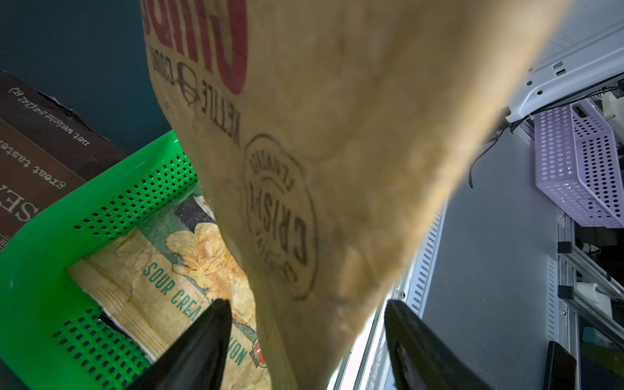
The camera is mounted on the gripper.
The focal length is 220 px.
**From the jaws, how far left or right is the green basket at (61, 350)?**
178 millimeters to the left

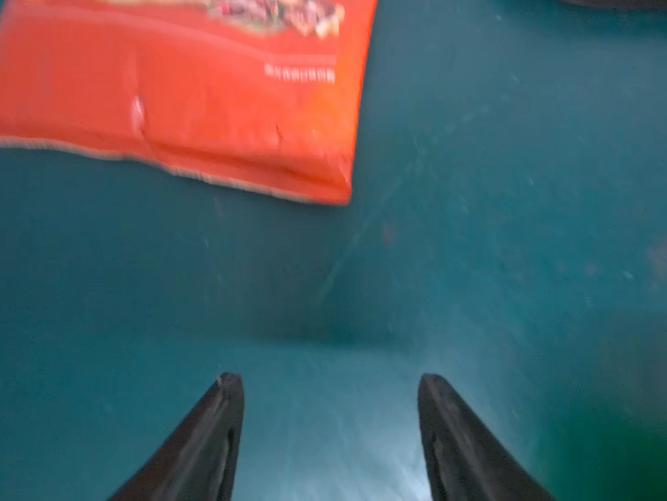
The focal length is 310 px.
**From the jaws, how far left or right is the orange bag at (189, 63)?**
64 millimeters to the left

